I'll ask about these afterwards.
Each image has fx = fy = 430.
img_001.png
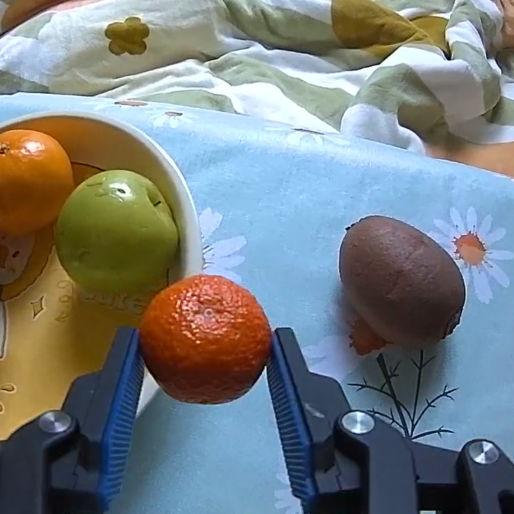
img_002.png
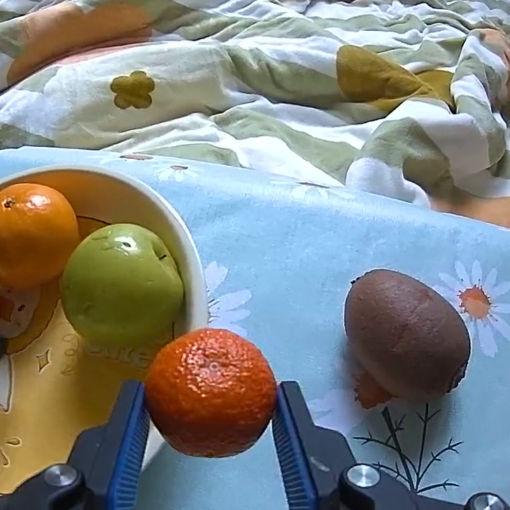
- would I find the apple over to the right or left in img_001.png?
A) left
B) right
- A
